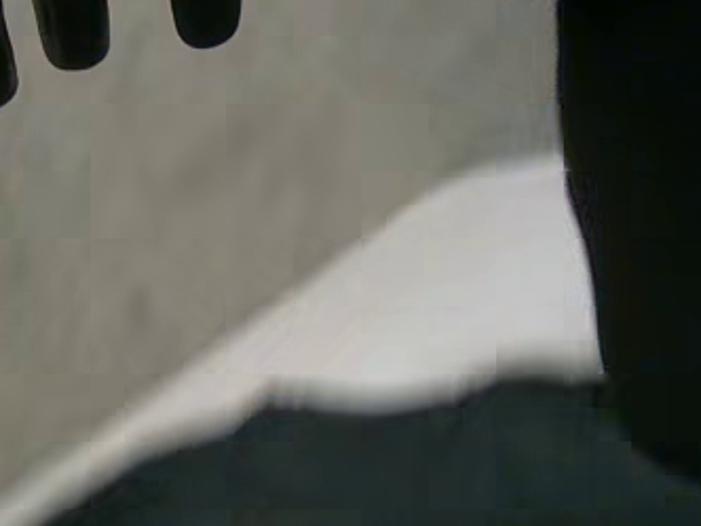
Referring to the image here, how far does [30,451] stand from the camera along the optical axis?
663 millimetres

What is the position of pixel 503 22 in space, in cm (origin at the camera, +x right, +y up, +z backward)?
(18.8, 30.1, -112.2)

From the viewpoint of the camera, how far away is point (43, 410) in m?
0.673

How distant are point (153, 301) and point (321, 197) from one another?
234 millimetres

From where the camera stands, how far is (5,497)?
644 mm

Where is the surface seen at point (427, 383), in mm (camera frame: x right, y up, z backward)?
(52, -85, -589)

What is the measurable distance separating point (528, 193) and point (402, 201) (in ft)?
0.498

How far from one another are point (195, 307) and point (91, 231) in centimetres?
12.5

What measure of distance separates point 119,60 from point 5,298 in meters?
0.243

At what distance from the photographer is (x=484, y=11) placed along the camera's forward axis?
1.097 metres

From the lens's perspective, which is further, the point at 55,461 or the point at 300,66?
the point at 300,66

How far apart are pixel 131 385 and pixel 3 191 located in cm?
20.5

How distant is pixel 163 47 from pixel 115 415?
1.134 feet

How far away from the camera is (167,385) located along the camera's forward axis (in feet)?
2.460

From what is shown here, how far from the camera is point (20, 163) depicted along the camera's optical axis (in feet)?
2.227

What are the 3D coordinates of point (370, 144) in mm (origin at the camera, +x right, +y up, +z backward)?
(19, 129, -952)

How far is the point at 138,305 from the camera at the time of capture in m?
0.743

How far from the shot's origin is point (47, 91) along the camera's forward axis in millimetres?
701

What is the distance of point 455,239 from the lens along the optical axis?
83.9 cm
